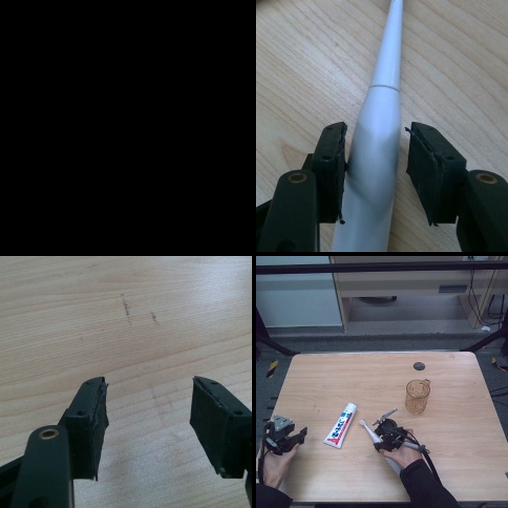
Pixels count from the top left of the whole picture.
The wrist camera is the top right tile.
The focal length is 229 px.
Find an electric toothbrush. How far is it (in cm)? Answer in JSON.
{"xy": [375, 157], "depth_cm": 8.9}
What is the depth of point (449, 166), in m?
0.068
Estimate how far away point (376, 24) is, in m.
0.139
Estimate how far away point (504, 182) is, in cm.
6.5
